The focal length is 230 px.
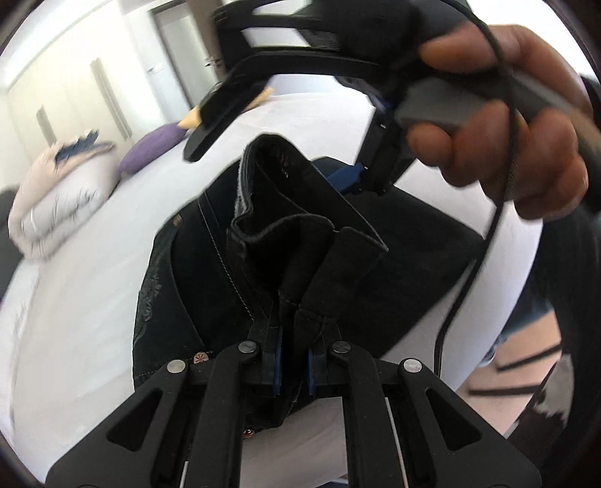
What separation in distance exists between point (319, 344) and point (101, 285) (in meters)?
0.506

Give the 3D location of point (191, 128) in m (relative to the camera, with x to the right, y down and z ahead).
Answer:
(-0.502, -0.562, 0.926)

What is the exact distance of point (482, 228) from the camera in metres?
0.230

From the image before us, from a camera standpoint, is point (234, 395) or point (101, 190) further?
point (101, 190)

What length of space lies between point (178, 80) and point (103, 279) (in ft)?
11.894

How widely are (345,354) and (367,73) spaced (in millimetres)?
127

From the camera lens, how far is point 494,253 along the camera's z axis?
201 mm

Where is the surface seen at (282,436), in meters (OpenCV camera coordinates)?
(-0.012, 0.149, 0.143)

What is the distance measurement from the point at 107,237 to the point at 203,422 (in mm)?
731

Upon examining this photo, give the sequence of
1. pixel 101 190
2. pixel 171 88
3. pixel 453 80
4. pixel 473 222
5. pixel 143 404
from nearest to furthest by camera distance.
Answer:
pixel 143 404 → pixel 453 80 → pixel 473 222 → pixel 101 190 → pixel 171 88

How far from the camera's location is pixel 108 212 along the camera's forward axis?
705 mm

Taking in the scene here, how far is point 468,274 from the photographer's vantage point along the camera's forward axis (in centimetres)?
19.4

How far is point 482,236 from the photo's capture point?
0.222 metres

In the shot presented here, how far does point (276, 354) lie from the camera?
80 millimetres

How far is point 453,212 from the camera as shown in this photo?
0.261 meters

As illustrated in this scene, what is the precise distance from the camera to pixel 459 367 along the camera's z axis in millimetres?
142

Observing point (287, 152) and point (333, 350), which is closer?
point (333, 350)
